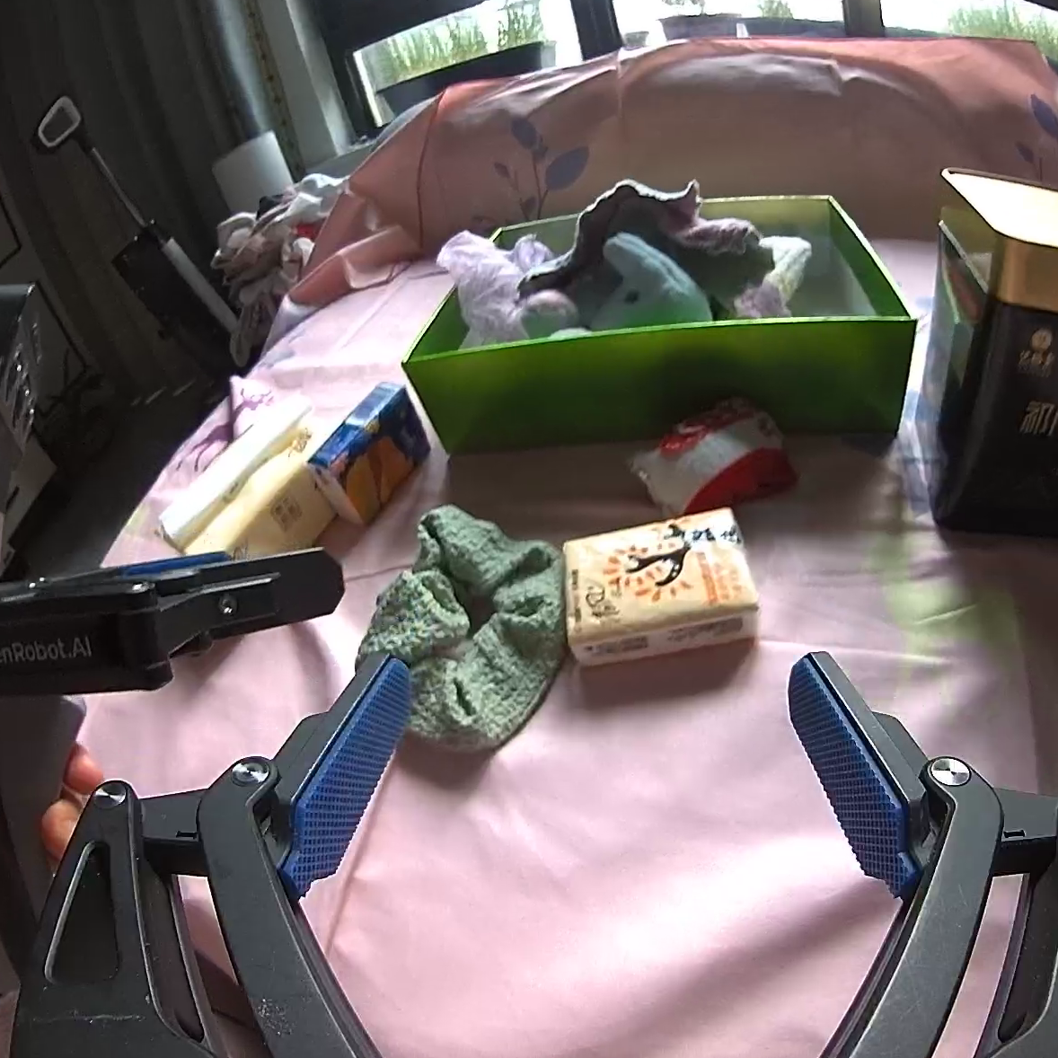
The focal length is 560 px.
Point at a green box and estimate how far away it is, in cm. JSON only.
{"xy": [660, 383], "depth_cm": 27.3}
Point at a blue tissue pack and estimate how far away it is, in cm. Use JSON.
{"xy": [373, 455], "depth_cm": 29.6}
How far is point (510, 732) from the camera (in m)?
0.198
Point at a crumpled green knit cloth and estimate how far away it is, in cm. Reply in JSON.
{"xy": [471, 639], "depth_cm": 22.1}
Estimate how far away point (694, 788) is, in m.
0.173
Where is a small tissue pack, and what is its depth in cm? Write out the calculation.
Position in the image: (660, 590)
Edge pixels: (565, 605), (751, 572)
Apparent size = sqrt((751 - 565)**2 + (605 - 572)**2) = 189 px
Actual size ~ 7.2 cm
Distance from the camera = focal length * actual size / apparent size = 560 * 7.2 / 189 = 21.3 cm
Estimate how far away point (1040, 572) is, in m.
0.194
